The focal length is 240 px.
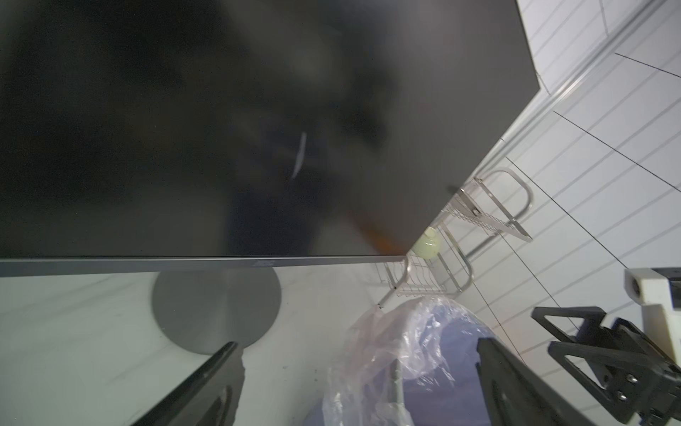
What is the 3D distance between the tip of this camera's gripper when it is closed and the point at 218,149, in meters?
0.17

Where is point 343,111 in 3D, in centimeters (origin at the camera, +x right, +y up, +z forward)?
(-0.4, 8.6, 21.7)

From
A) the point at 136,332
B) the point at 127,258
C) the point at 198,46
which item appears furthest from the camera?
the point at 136,332

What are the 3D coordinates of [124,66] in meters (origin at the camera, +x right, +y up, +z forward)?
(-0.124, 0.076, 0.132)

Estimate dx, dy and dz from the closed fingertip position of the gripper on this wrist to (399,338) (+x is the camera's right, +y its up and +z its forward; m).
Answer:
(0.045, -0.053, 0.115)

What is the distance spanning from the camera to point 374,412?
179mm

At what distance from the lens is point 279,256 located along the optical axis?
299mm

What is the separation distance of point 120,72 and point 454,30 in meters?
0.26

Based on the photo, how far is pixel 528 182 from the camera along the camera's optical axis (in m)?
0.72

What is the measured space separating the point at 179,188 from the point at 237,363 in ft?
0.50

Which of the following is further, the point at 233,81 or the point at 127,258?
the point at 127,258

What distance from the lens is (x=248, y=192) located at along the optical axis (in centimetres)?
22.2

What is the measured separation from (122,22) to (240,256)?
20.0 cm

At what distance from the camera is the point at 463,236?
0.82 meters

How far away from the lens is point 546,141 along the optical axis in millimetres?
705

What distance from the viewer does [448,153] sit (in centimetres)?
34.4

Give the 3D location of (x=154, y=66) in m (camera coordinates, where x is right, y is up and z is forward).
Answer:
(-0.112, 0.079, 0.138)

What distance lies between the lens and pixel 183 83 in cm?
14.9

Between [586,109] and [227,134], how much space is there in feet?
2.92

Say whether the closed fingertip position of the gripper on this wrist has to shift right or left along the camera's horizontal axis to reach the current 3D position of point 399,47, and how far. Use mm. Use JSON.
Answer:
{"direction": "right", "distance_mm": 44}

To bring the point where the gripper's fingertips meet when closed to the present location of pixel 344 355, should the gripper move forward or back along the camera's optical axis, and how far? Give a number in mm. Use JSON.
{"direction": "forward", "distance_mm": 135}

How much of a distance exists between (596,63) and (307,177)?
2.815 feet

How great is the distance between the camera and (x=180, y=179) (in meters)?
0.18

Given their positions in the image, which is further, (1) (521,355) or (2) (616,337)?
(1) (521,355)

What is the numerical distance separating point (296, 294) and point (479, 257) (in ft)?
2.05

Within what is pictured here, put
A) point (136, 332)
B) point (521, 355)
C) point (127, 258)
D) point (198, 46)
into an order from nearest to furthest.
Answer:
point (198, 46), point (127, 258), point (136, 332), point (521, 355)
